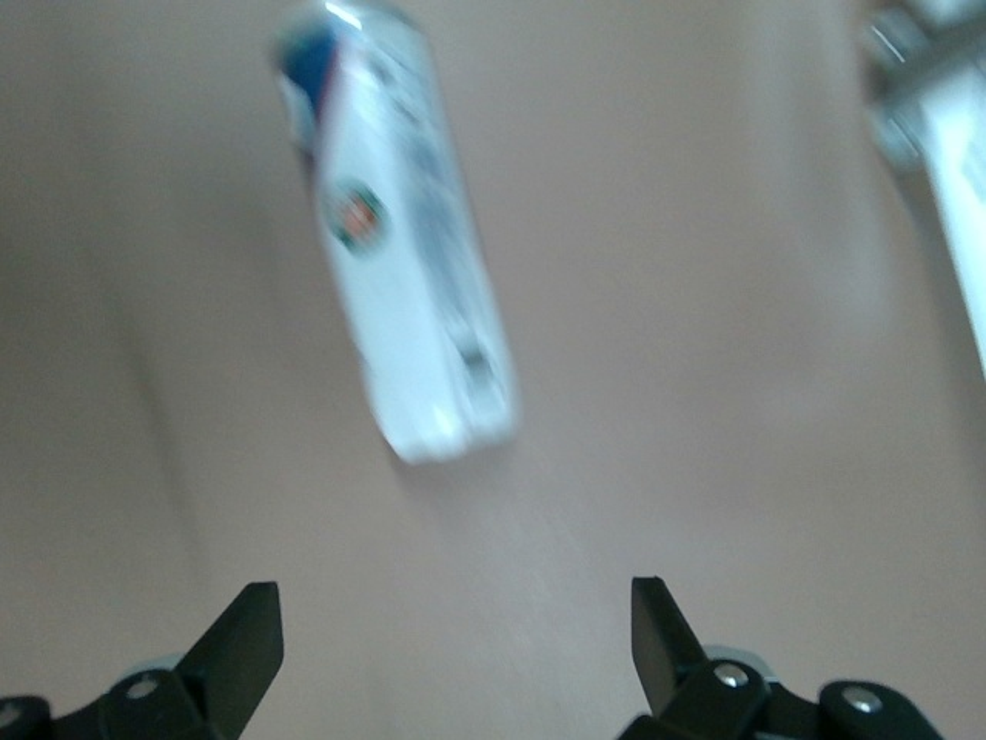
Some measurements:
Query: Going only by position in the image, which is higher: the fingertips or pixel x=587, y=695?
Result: the fingertips
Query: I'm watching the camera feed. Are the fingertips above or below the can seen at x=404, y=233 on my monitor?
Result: below
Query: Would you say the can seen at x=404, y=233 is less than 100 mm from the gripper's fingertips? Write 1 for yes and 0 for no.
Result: 0
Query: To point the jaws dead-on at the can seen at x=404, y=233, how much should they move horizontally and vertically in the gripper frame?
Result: 33 mm to the left, then 112 mm up
